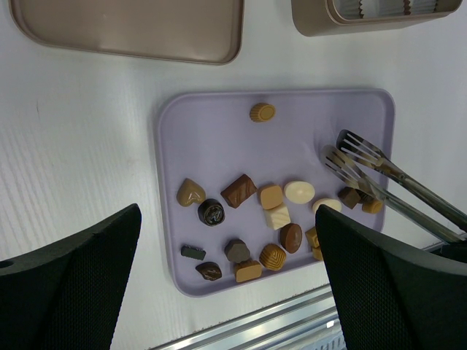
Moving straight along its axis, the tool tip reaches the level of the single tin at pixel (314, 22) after 21.4 centimetres.
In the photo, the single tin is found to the right of the gripper.
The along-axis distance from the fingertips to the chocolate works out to 10.2 centimetres.
